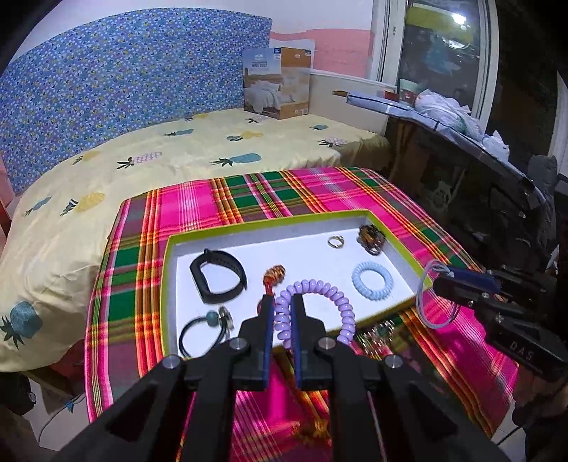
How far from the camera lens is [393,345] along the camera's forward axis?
185mm

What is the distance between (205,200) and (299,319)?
306mm

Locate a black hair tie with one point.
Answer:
[202, 332]

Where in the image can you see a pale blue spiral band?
[372, 279]

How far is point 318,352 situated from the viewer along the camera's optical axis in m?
0.073

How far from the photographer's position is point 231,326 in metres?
0.187

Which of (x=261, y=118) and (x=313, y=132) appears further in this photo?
(x=261, y=118)

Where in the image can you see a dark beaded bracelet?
(371,238)

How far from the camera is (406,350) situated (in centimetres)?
18.0

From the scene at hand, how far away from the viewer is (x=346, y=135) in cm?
103.1

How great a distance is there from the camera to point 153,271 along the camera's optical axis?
0.230 m

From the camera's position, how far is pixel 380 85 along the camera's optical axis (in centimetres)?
95.7

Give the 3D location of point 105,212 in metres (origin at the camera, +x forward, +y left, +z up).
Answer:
(0.423, 0.452, 0.081)

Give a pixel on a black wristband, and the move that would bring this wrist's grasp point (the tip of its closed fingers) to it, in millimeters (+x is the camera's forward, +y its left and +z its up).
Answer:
(217, 275), offset (105, 71, 0)

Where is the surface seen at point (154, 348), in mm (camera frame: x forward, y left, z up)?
(163, 118, -98)

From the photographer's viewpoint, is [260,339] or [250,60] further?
[250,60]

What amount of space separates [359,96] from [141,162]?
0.801 meters

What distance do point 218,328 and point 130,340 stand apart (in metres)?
0.095

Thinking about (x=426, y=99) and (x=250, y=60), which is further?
(x=250, y=60)

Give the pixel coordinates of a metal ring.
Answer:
(334, 242)

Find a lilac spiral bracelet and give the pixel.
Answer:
[319,286]

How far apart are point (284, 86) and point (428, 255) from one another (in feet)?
4.318

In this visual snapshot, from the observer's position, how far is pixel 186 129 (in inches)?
39.26
